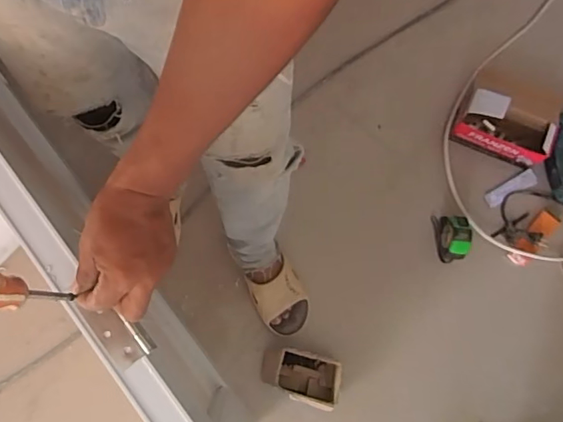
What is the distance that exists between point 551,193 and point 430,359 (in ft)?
1.528

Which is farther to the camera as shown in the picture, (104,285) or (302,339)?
(302,339)

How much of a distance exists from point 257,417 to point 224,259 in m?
0.340

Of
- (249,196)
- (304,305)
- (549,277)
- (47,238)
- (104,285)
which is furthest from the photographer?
(549,277)

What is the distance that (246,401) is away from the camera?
3.271ft

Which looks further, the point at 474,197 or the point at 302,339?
the point at 474,197

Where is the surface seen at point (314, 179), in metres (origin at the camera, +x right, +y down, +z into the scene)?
(0.070, -0.069, 1.167)

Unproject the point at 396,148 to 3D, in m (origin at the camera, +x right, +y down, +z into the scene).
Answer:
(0.257, -0.139, 1.209)

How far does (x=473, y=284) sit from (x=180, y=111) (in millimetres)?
950

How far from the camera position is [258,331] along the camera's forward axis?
1058 mm

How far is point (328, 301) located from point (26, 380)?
65.7cm

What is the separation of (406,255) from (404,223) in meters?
0.071

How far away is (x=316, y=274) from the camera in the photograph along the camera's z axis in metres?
1.117

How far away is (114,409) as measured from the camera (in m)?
0.953

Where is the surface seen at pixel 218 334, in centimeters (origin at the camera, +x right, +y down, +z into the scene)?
(-13.7, 26.5, 104.6)

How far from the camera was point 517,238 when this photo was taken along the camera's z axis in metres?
1.164

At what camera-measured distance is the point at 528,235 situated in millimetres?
1164

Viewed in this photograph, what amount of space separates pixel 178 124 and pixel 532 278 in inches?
40.24

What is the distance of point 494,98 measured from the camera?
3.788 feet

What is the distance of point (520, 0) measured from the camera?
1.378 m

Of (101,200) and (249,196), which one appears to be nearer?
(101,200)

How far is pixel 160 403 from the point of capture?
428 millimetres

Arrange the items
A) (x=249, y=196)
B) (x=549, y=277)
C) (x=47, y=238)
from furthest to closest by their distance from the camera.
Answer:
(x=549, y=277), (x=249, y=196), (x=47, y=238)
